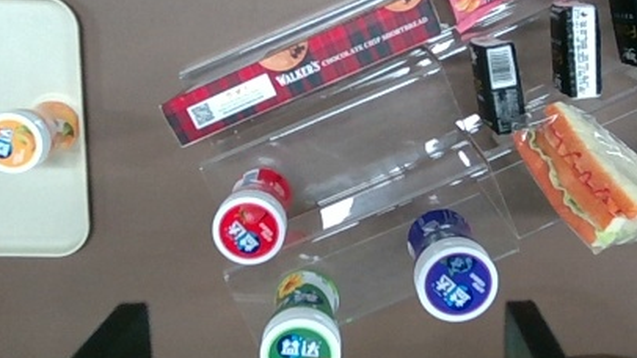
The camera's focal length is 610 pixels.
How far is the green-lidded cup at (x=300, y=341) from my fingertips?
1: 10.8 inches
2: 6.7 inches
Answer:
1
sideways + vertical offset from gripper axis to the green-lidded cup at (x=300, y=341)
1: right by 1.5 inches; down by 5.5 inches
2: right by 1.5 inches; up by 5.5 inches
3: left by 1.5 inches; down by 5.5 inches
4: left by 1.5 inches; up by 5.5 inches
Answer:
3
